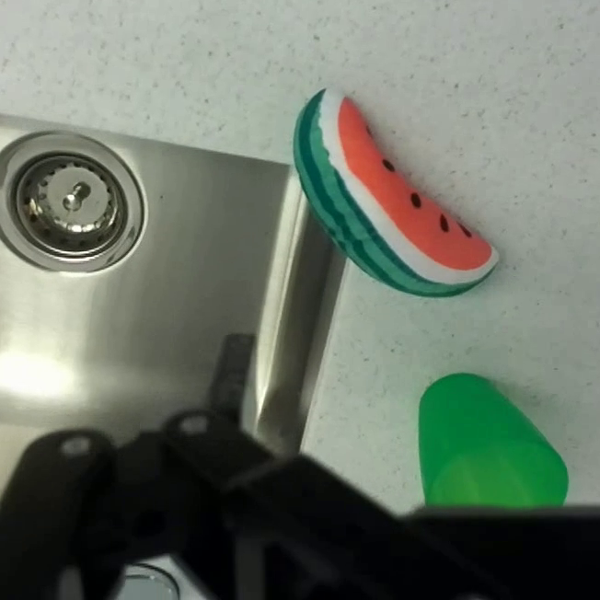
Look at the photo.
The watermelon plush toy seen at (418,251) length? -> About 12.0 centimetres
